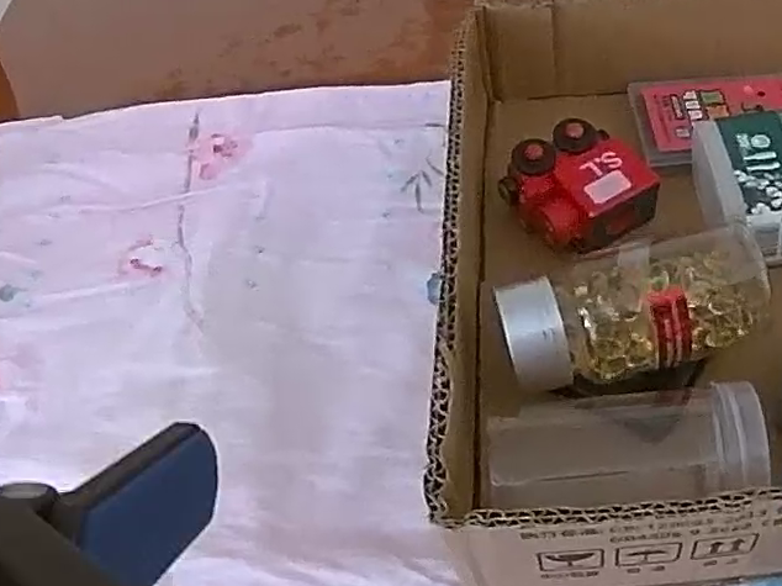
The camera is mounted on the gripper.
Input: Give your best guess for how wide the large jar near (654, 304) is.
Output: 4.2 cm
Input: What's farther from the viewpoint: the large jar near (654, 304) or the pink floral cloth near (230, 264)?
Output: the pink floral cloth
Input: what length is the large jar near (654, 304)
Output: 9.2 cm
